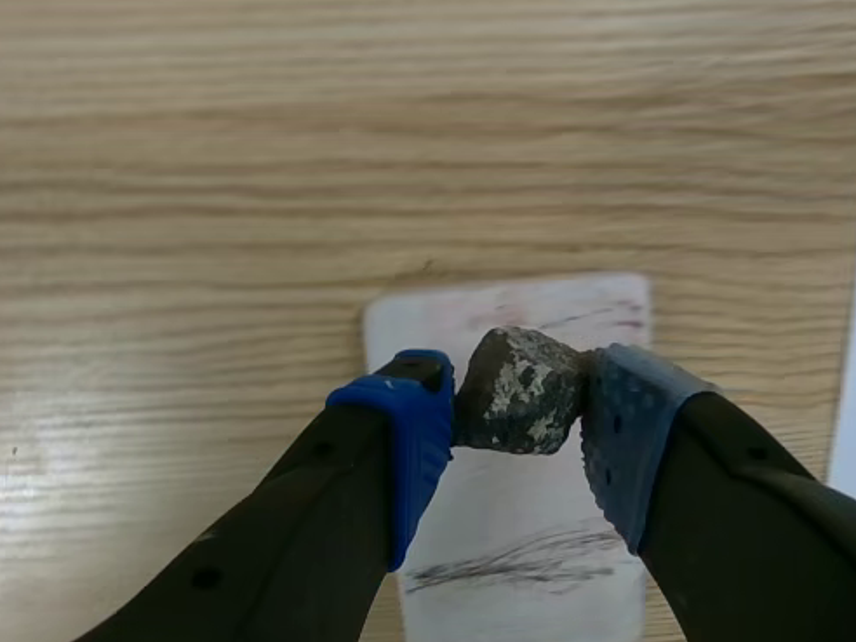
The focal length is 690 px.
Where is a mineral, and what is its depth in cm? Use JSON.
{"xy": [521, 392], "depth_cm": 12.1}
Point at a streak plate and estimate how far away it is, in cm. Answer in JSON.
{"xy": [507, 615], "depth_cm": 17.2}
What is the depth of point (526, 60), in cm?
13.8
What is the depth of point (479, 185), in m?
0.147
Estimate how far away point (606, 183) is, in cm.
14.7
